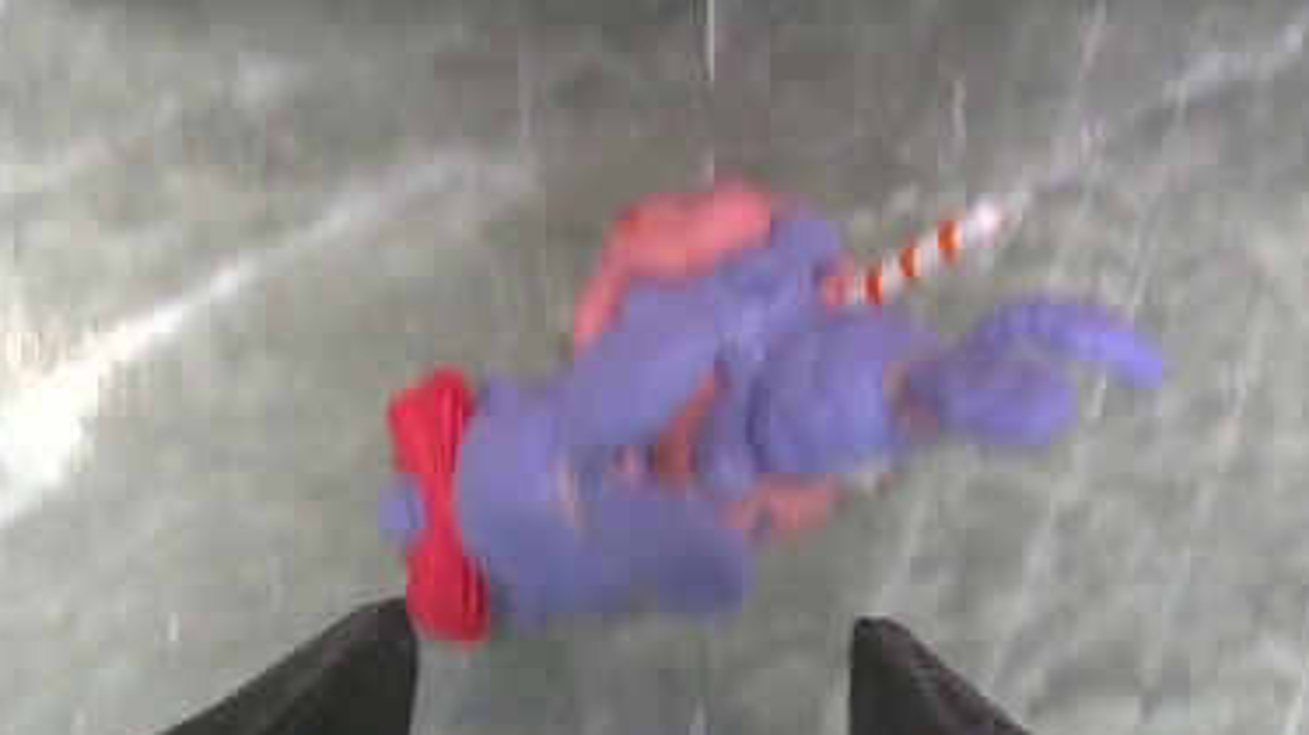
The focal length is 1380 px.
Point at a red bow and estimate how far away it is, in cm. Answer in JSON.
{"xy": [449, 596], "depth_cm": 21.7}
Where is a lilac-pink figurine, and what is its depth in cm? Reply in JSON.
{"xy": [743, 383], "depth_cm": 21.8}
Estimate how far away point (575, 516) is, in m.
0.190
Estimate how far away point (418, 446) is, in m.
0.218
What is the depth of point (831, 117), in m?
0.267
